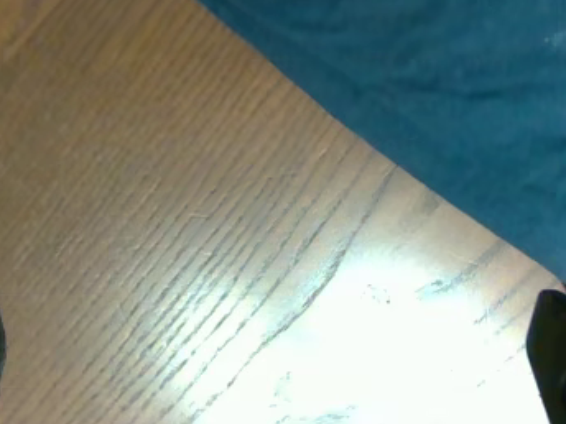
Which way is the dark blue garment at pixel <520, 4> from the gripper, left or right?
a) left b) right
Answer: b
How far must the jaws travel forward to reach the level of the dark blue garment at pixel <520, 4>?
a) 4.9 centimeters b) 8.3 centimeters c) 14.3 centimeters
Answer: c
